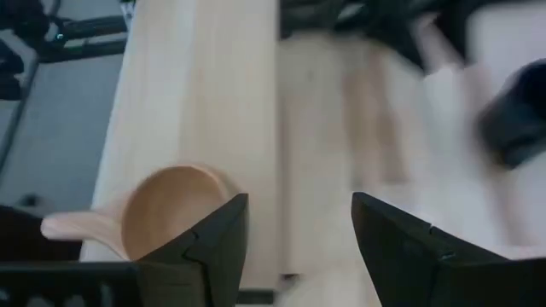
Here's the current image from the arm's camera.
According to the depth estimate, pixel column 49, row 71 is 1.78 metres from the camera.
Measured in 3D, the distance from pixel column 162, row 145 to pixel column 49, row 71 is 2.07 metres.
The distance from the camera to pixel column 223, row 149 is 0.28 metres.
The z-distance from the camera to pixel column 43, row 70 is 1.79 metres.
